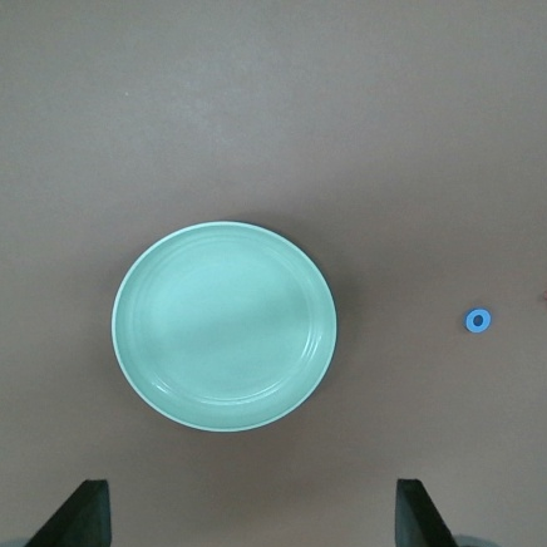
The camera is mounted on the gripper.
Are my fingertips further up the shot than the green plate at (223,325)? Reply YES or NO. NO.
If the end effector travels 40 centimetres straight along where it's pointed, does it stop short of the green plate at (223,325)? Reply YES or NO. NO
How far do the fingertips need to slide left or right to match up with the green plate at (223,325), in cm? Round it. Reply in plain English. To line the gripper up with the green plate at (223,325), it needs to move 5 centimetres to the left.
